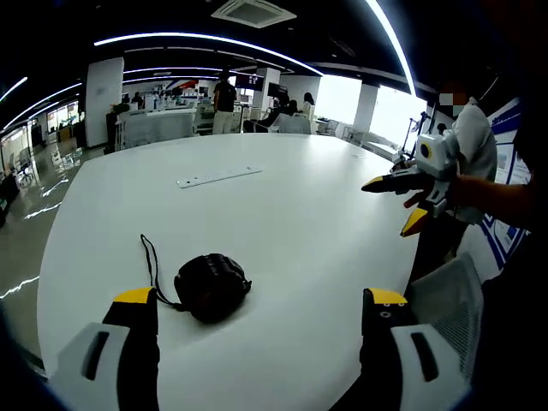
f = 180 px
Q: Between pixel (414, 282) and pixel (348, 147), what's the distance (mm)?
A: They're about 1487mm apart.
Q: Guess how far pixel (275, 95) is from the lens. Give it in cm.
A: It's roughly 363.6cm from the lens.
